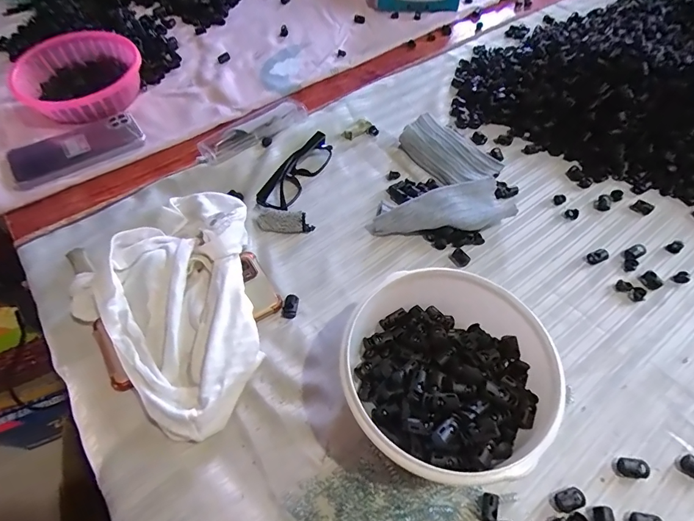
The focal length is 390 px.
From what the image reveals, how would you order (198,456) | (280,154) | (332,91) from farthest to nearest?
(332,91), (280,154), (198,456)

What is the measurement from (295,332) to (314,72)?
48.3cm

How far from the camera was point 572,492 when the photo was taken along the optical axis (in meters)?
0.304

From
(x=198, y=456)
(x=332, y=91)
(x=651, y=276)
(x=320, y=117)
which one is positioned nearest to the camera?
(x=198, y=456)

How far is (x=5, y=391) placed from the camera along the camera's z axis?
67.7 centimetres

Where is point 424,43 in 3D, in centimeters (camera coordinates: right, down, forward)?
(14.2, -40.0, 72.0)

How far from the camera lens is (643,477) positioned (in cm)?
31.3

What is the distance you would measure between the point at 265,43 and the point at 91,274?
0.559 m

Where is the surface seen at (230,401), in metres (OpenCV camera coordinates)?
(-0.100, 0.120, 0.328)

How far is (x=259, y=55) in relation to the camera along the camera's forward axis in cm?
72.2

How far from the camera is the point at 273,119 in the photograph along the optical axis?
0.558 meters

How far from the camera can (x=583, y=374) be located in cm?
36.3

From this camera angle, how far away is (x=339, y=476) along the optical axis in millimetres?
314

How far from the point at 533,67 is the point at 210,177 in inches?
19.08

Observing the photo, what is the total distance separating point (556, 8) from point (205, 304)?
2.932 ft

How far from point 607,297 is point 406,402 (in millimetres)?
257

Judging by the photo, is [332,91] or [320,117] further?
[332,91]

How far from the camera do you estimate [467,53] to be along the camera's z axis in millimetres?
685

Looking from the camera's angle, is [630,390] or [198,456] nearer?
[198,456]

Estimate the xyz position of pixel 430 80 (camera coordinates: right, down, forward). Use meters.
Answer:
(0.137, -0.298, 0.646)

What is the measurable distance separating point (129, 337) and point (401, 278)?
0.254 meters

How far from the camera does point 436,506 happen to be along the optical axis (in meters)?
0.302

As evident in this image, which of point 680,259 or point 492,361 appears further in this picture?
point 680,259
